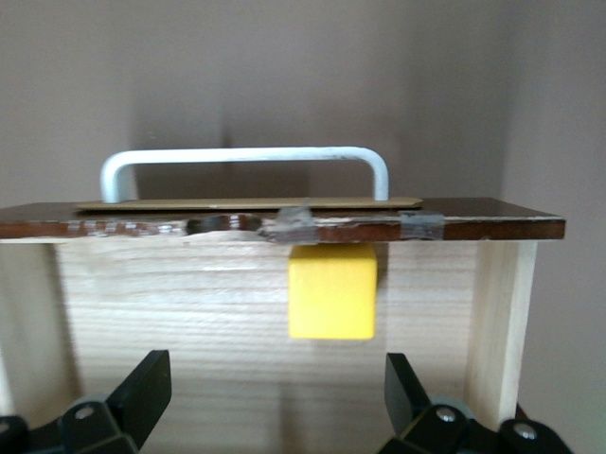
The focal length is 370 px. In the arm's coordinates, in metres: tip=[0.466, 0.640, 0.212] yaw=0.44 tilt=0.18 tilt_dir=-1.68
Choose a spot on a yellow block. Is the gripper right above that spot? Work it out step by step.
Yellow block: at (331, 276)
Going straight down, the gripper lands at: (294, 307)
Error right in the picture ~ 0.021 m
Error up in the picture ~ 0.020 m
Picture right, in the arm's axes = (cos(yaw), sin(yaw)) = (cos(0.44), sin(0.44)) = (0.905, 0.426)
Picture up, in the arm's axes = (-sin(yaw), cos(yaw)) = (-0.426, 0.905)
Move = error right * picture right + error up * picture up = 0.021 * (0.905, 0.426) + 0.020 * (-0.426, 0.905) = (0.010, 0.027) m
Goal = tip + move = (0.466, 0.640) + (0.010, 0.027) = (0.476, 0.667) m
Length of the move = sqrt(0.010**2 + 0.027**2) = 0.029 m
Lined up (within 0.02 m)? 0.029 >= 0.02, so no
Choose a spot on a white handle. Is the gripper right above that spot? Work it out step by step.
White handle: at (112, 175)
Going straight down, the gripper lands at: (294, 307)
Error right in the picture ~ -0.109 m
Error up in the picture ~ 0.076 m
Picture right, in the arm's axes = (cos(yaw), sin(yaw)) = (cos(0.44), sin(0.44)) = (0.905, 0.426)
Picture up, in the arm's axes = (-sin(yaw), cos(yaw)) = (-0.426, 0.905)
Move = error right * picture right + error up * picture up = -0.109 * (0.905, 0.426) + 0.076 * (-0.426, 0.905) = (-0.131, 0.022) m
Goal = tip + move = (0.466, 0.640) + (-0.131, 0.022) = (0.335, 0.662) m
Length of the move = sqrt((-0.131)**2 + 0.022**2) = 0.133 m
Lined up (within 0.02 m)? 0.133 >= 0.02, so no
